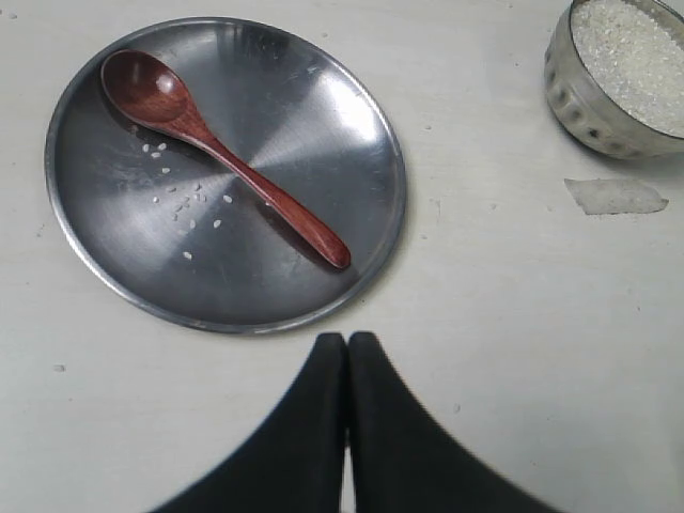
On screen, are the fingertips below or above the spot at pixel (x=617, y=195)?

The fingertips appear below the spot at pixel (x=617, y=195) in the image.

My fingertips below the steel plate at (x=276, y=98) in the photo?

Yes.

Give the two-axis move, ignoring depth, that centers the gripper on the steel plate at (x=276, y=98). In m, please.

0.042 m left and 0.034 m up.

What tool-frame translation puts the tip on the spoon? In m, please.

Move 0.114 m left, 0.043 m up and 0.211 m forward.

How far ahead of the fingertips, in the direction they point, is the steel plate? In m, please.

0.241 m from the fingertips.

